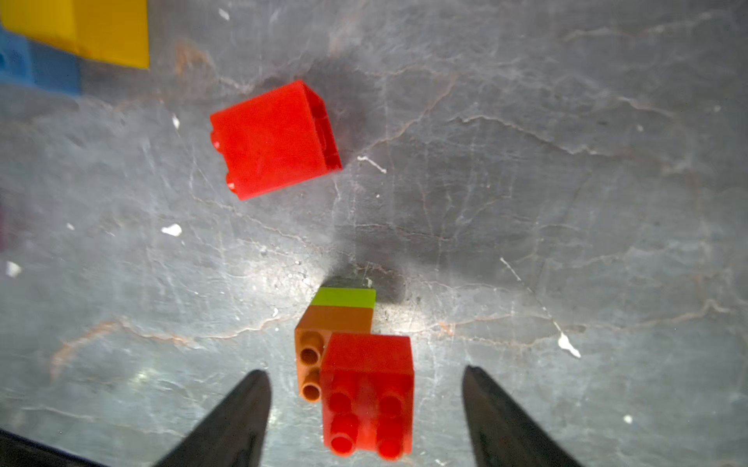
- How far is it, along the gripper's heading, from the fingertips to the orange brick at x=323, y=320?
1) 0.023 m
2) 0.013 m
- 1
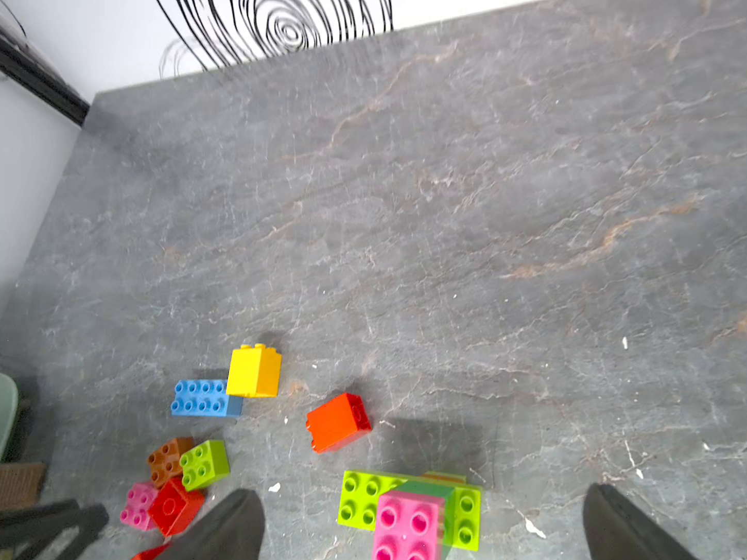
- How far is it, along the gripper's heading, from the fingertips to the yellow brick at x=256, y=363?
1) 0.060 m
2) 0.199 m
3) 0.109 m
- 2
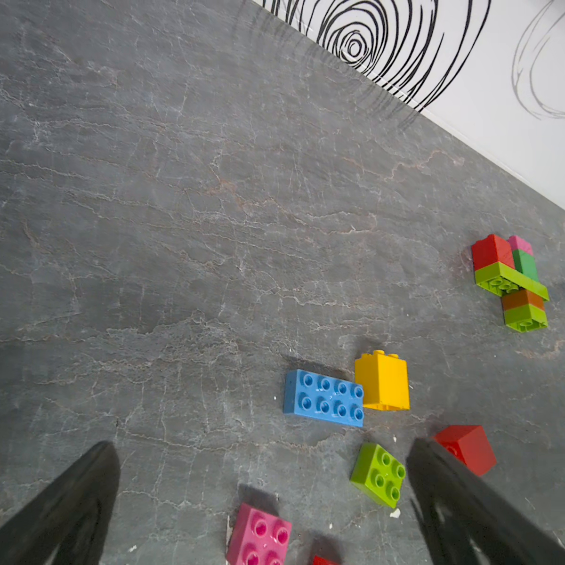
- How far is it, along the gripper's heading, from the fingertips to the pink brick at x=260, y=538?
1) 0.086 m
2) 0.048 m
- 2
